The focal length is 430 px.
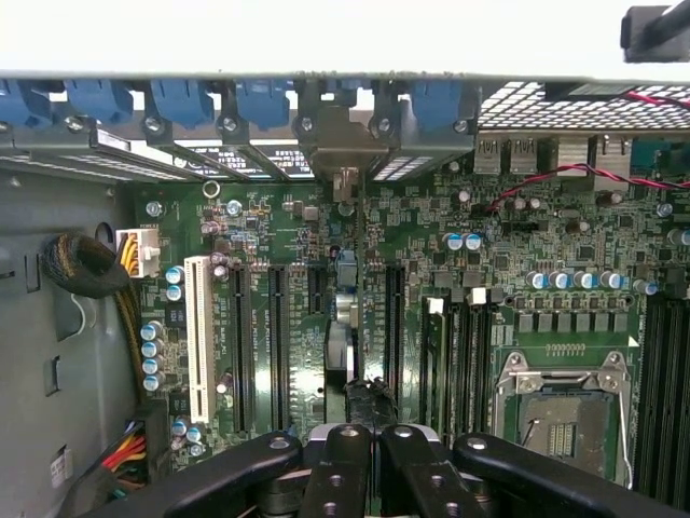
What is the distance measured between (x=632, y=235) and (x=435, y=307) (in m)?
0.118

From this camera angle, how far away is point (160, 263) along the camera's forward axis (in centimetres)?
22.2

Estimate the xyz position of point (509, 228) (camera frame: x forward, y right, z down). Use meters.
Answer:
(0.224, 0.087, -0.019)

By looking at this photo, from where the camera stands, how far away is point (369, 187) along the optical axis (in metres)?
0.222

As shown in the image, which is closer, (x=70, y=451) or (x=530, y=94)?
(x=530, y=94)

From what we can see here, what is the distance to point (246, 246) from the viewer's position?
223 mm

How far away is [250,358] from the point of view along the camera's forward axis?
0.229 m

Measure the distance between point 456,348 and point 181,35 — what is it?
0.200 meters

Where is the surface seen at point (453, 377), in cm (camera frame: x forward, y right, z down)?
(23.1, 6.0, 6.2)

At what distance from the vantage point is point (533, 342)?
23.1 cm

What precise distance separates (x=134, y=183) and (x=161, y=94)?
0.135 meters

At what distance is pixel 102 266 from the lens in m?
0.178

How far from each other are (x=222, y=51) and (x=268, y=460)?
7.9 centimetres

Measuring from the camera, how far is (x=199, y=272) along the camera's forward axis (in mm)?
212

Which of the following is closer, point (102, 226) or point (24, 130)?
point (24, 130)

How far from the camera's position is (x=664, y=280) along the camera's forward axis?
0.745 ft

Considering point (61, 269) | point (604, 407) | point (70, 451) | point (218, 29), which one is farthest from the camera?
point (604, 407)

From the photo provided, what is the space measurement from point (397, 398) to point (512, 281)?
89mm

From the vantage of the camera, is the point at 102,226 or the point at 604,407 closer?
the point at 102,226

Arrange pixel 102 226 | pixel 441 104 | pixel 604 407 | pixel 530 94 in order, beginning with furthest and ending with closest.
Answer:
1. pixel 604 407
2. pixel 102 226
3. pixel 530 94
4. pixel 441 104

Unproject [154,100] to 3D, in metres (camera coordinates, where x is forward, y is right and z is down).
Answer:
(0.098, -0.044, -0.038)

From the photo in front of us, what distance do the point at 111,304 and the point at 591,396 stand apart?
261mm

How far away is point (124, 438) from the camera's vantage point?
0.200 metres
